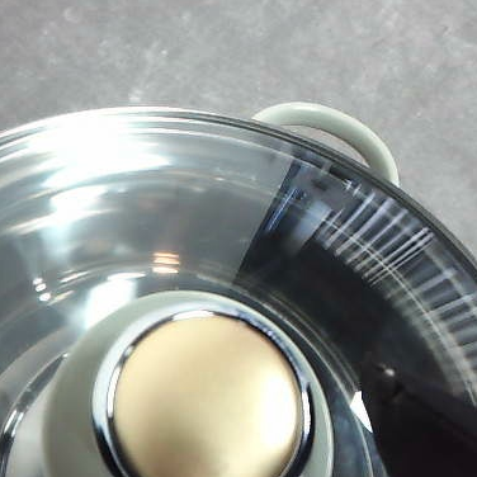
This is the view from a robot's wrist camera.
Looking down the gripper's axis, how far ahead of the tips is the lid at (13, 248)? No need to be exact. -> Still 8 centimeters.
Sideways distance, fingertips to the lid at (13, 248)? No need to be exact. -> Just about 5 centimeters to the left.
